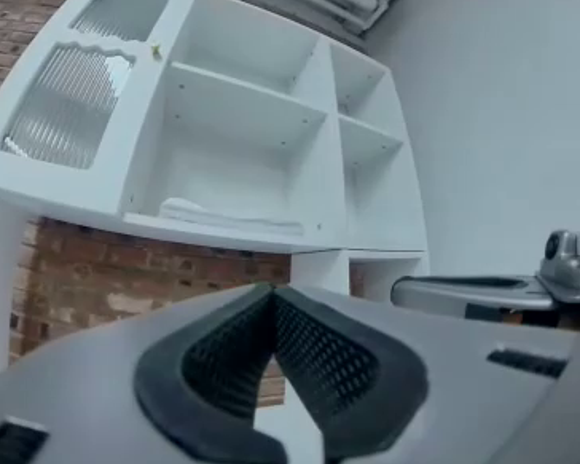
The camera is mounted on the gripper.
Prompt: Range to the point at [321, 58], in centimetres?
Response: roughly 58.7 cm

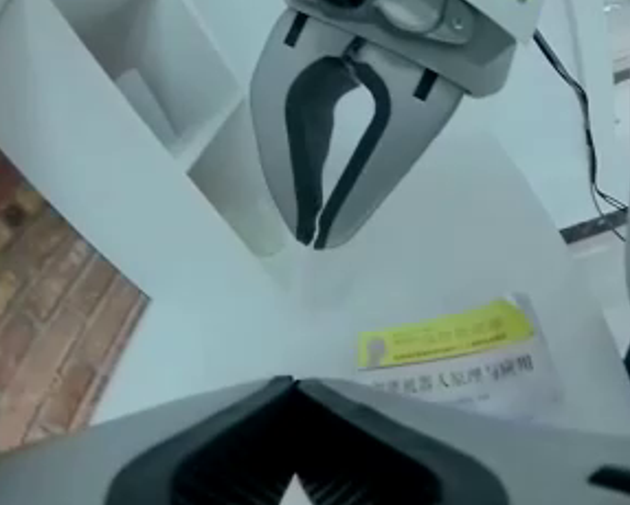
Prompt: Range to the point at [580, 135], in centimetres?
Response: roughly 67.7 cm

